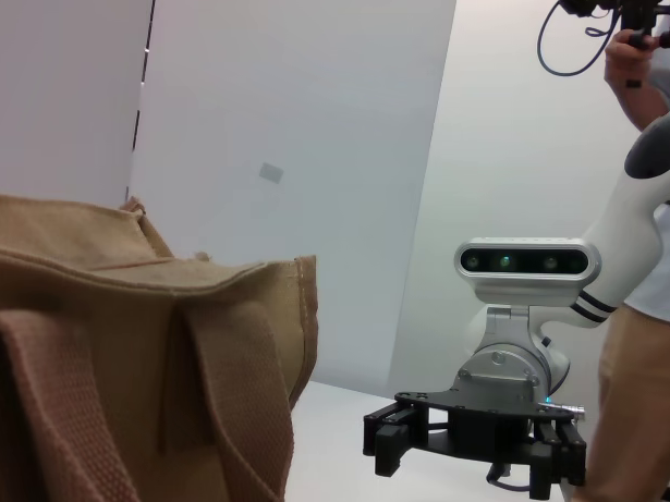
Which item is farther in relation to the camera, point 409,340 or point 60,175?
point 409,340

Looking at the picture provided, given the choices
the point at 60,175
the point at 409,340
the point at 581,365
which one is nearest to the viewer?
the point at 60,175

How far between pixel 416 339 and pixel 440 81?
1324 millimetres

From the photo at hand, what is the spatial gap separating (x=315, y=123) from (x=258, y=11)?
0.532ft

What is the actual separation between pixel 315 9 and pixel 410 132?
0.199m

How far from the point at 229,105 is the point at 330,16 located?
0.574 ft

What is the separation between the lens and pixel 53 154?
75.7 cm

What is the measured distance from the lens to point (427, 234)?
2048mm

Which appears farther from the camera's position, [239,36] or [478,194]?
[478,194]

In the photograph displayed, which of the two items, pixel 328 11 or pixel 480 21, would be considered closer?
pixel 328 11

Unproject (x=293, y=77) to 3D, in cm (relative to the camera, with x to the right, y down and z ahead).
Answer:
(-5.4, -22.7, 87.2)

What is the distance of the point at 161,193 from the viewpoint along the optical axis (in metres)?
0.920

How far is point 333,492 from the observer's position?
1.806ft

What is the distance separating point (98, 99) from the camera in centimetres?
81.8

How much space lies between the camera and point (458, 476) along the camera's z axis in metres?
0.615

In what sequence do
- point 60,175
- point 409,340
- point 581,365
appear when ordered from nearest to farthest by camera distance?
1. point 60,175
2. point 581,365
3. point 409,340

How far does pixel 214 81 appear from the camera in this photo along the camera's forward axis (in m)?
0.892

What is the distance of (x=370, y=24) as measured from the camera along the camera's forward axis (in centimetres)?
84.8

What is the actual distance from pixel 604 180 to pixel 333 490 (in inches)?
64.65

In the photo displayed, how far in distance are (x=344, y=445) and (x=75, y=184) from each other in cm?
45.0

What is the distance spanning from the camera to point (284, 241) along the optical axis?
89.4 centimetres

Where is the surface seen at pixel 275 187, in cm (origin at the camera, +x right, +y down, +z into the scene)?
(-8.1, -8.5, 89.1)

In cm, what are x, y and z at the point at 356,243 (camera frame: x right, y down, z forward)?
(2.9, -1.0, 87.6)
